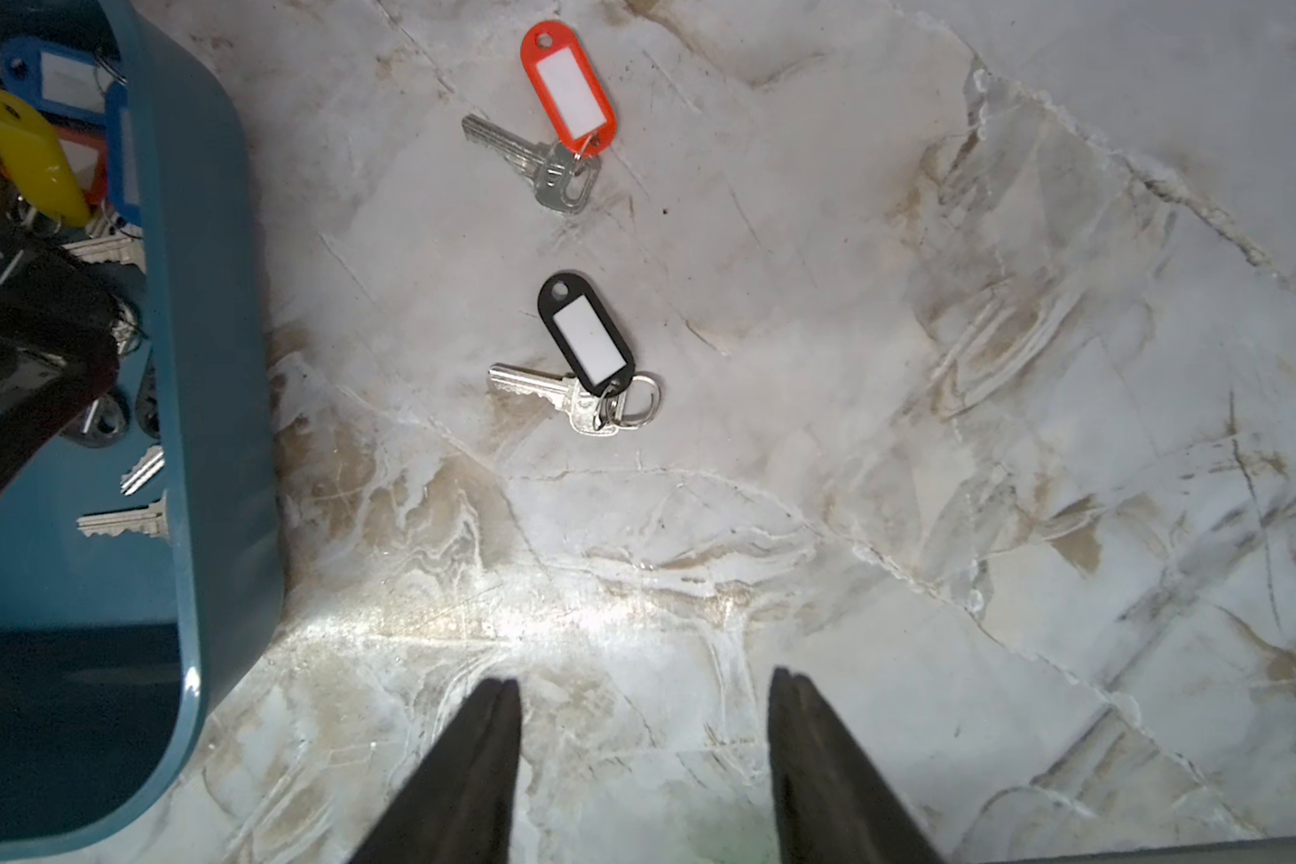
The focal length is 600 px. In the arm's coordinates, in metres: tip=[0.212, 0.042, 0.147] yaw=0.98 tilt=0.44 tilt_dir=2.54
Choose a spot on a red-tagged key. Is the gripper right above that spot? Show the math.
Red-tagged key: at (556, 61)
Spot straight below the gripper: (649, 500)
Offset right in the image ≈ -0.035 m
Offset up in the image ≈ 0.153 m
Image right, in the arm's axes = (cos(yaw), sin(yaw)) = (cos(0.98), sin(0.98)) = (0.557, 0.830)
Image up, in the arm's axes = (-sin(yaw), cos(yaw)) = (-0.830, 0.557)
Move = offset right × image right + offset up × image up = -0.035 × (0.557, 0.830) + 0.153 × (-0.830, 0.557) = (-0.146, 0.056) m
New position = tip + move = (0.212, 0.042) + (-0.146, 0.056) = (0.066, 0.098) m
Distance to move = √((-0.146)² + 0.056²) = 0.156 m
Lined up (within 0.02 m)? 0.156 ≥ 0.02, so no
